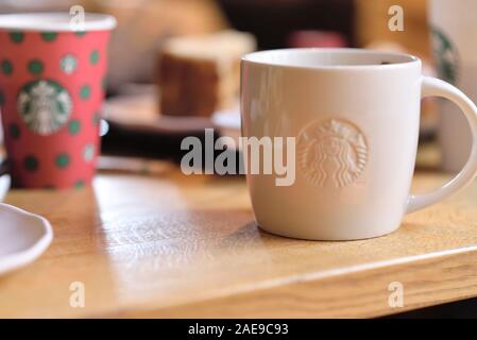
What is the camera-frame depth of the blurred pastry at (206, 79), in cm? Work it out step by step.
Edge pixels: (159, 49), (255, 49)
True size across the view ≈ 8.6 cm
Size in pixels = 255 − 159 = 96 px
Focal length ≈ 1140 px
Depth = focal length × true size / size in pixels = 1140 × 8.6 / 96 = 102.1 cm
